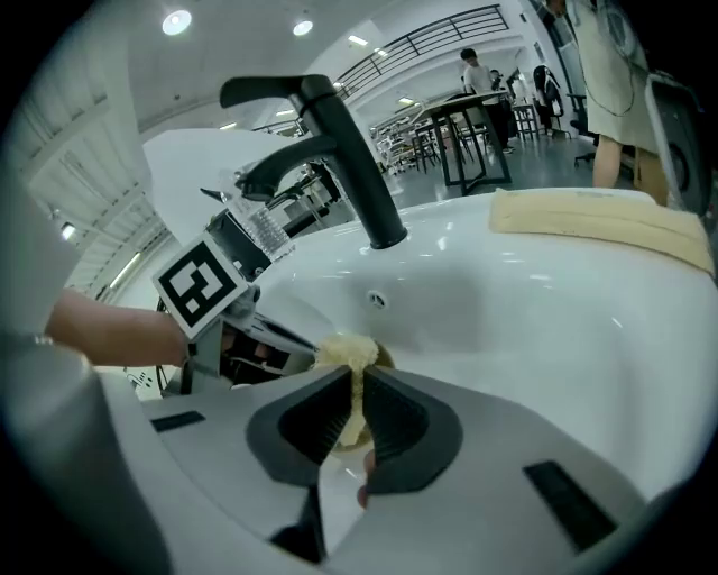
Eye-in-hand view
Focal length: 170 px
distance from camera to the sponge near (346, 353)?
about 11.4 cm
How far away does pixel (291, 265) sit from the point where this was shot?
about 29.5 cm
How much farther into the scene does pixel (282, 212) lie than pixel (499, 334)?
about 320.9 cm
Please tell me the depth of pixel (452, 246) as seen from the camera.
about 13.1 cm
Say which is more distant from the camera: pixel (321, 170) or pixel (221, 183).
pixel (321, 170)
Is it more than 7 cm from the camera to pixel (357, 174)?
yep
